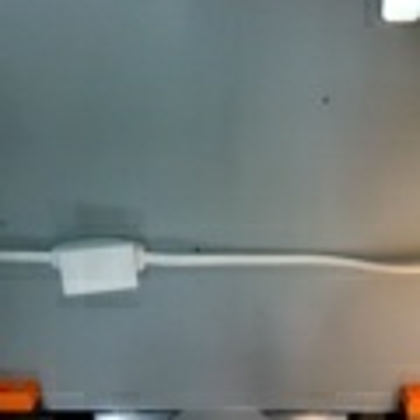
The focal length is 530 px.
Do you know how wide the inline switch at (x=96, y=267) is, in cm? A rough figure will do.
I'd say 3 cm.
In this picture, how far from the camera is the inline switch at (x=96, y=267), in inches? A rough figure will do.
Estimated at 13 in.
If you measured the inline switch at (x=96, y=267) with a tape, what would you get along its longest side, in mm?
Somewhere around 50 mm.
